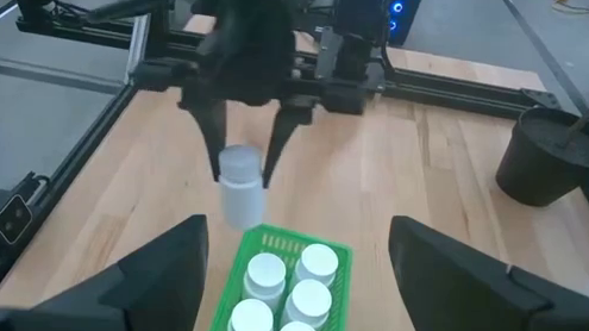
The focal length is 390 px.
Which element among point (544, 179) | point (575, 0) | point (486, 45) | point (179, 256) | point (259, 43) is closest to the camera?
point (179, 256)

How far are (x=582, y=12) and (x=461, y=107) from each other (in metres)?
3.851

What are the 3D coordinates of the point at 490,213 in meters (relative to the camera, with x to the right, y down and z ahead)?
(0.268, 0.067, 0.553)

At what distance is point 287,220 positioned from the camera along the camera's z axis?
491 mm

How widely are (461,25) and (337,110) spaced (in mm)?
3263

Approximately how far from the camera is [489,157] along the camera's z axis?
0.641 meters

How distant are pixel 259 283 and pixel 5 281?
0.276 metres

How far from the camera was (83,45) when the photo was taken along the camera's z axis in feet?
7.280

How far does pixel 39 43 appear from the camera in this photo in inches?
85.77

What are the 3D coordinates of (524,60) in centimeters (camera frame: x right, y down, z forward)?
(158.8, -73.0, 284.7)

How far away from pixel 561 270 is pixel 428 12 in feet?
10.347

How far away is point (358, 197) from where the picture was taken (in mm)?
538

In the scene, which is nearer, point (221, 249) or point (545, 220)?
point (221, 249)

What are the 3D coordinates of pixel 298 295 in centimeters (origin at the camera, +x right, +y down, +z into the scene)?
(0.2, 11.6, 34.3)

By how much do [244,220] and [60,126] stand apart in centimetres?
174.7

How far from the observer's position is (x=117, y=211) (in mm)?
460

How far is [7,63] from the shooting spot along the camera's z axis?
200.9cm

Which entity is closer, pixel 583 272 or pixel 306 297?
pixel 306 297

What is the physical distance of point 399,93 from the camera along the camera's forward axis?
0.720 metres

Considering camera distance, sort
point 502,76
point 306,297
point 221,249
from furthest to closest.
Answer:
point 502,76 > point 221,249 > point 306,297

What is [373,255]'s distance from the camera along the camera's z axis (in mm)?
474

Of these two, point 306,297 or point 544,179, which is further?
point 544,179

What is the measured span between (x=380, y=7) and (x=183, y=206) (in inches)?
16.17
